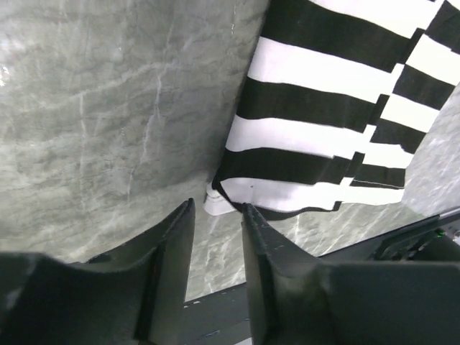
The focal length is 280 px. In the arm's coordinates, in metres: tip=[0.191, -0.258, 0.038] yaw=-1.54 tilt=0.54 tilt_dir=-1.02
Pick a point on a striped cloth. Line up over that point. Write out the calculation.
Striped cloth: pixel (352, 78)
Going straight down, the gripper lands at: (197, 178)
Offset right in the picture ≈ 0.087 m
Offset up in the picture ≈ 0.054 m
Picture right, in the arm's axes = (cos(yaw), sin(yaw)) = (cos(-1.54), sin(-1.54)) = (0.031, -1.000)
Picture up, in the arm's axes = (-sin(yaw), cos(yaw)) = (1.000, 0.031)
Move = offset right × picture right + offset up × picture up = 0.087 × (0.031, -1.000) + 0.054 × (1.000, 0.031) = (0.057, -0.085) m
New position = tip + move = (0.191, -0.258) + (0.057, -0.085) = (0.248, -0.343) m
Distance to move = √(0.057² + (-0.085)²) = 0.102 m
Lined up before moving (within 0.02 m)? 0.102 ≥ 0.02, so no
